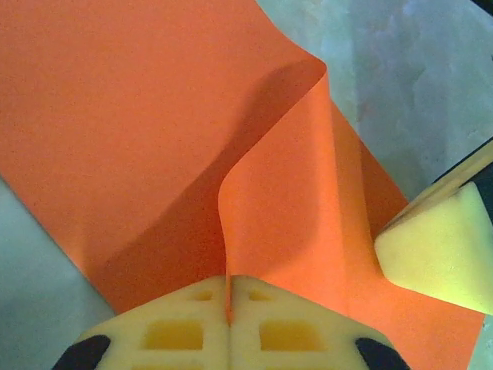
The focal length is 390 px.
the thin bright orange paper sheet at pixel (91, 44) camera range	4.1 inches
the thin bright orange paper sheet at pixel (91, 44) L/R	Left
Tool tip up/down in camera frame to the thin bright orange paper sheet at pixel (91, 44)	Up
